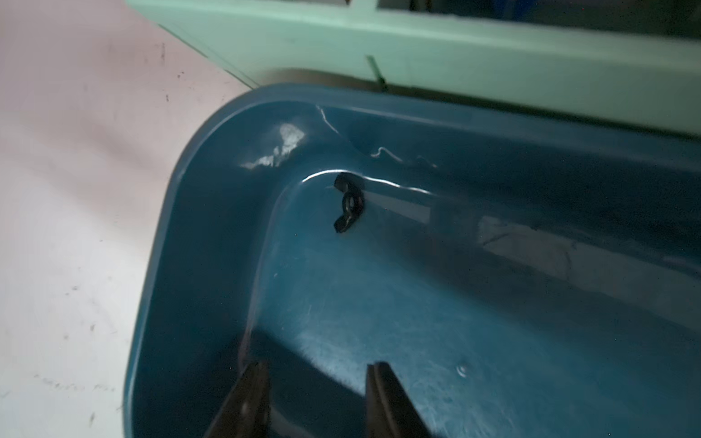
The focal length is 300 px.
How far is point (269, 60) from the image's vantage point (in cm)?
10.4

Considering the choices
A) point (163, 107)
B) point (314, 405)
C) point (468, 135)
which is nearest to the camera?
point (468, 135)

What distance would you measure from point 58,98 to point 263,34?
28.0 cm

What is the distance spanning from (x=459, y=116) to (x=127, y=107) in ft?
0.789

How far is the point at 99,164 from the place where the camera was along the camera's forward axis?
221 mm

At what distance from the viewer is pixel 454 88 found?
0.080 meters

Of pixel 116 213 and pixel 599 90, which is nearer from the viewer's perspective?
pixel 599 90

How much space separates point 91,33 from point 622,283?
369mm

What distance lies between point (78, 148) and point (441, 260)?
288mm

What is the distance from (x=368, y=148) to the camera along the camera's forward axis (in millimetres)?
131

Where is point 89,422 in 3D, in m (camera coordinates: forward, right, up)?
(0.222, -0.202, -0.147)

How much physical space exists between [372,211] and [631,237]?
98 mm

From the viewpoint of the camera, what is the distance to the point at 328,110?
0.330ft

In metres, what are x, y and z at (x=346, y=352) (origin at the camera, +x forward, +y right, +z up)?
(0.157, -0.003, -0.063)

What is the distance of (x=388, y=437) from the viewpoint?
70 millimetres

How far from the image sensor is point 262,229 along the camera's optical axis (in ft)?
0.540

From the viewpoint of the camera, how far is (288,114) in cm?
11.2

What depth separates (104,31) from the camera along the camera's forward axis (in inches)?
8.69

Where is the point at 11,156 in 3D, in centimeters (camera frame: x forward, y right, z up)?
(25.9, -32.5, 5.6)

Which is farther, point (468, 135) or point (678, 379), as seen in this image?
point (678, 379)

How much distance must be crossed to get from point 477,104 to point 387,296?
93 mm

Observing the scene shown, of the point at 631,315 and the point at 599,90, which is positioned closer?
the point at 599,90

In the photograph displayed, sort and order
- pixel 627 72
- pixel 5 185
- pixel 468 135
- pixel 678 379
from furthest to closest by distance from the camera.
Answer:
pixel 5 185, pixel 678 379, pixel 468 135, pixel 627 72
